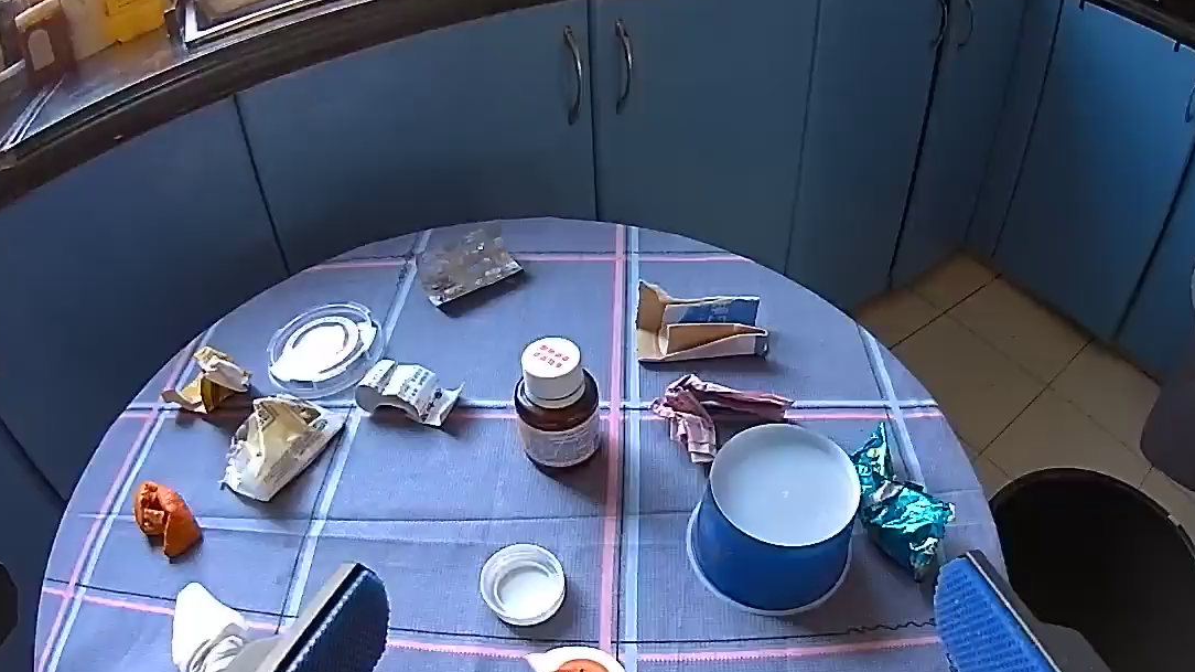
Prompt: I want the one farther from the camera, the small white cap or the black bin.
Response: black bin

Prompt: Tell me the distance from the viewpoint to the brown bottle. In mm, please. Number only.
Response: 338

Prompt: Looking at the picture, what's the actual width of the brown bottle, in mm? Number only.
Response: 44

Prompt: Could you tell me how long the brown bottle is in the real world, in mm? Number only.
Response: 72

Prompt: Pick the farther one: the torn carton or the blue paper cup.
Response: torn carton

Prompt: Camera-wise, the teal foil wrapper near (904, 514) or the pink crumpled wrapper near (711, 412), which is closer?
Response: teal foil wrapper

